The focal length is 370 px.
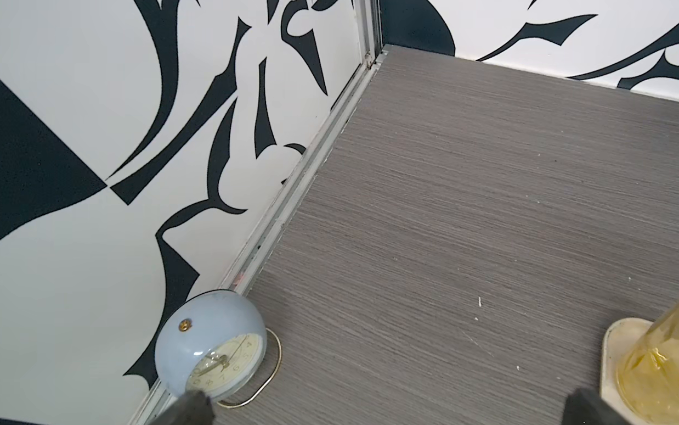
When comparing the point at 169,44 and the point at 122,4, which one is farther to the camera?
the point at 169,44

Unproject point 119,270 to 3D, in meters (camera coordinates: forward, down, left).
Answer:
(0.360, 0.049, 0.198)

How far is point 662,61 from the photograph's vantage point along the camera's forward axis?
18.06 inches

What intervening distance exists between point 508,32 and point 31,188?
0.585m

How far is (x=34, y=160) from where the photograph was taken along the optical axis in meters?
0.271

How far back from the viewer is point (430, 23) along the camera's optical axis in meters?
0.583

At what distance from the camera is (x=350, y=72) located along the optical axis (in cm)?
63.2

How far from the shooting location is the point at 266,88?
18.27 inches

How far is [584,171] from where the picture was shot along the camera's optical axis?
0.435 metres

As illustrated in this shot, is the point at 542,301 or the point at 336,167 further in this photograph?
the point at 336,167

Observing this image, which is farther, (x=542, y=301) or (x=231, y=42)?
(x=231, y=42)

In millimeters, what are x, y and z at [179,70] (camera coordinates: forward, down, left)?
(352, -122, 144)

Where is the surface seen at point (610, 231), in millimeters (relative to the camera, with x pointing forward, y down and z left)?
(385, 20, -307)

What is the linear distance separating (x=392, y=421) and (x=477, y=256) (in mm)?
181

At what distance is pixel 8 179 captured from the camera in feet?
0.856

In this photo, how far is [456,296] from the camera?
14.85 inches

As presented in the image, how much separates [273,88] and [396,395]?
1.185 feet

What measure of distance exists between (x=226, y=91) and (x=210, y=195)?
0.109 metres

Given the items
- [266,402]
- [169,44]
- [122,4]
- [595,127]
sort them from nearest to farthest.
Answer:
[122,4], [169,44], [266,402], [595,127]

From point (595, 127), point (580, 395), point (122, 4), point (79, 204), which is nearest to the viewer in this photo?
point (580, 395)

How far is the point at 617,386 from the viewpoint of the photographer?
30.4 centimetres

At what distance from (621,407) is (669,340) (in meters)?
0.107

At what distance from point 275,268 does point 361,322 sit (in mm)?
118
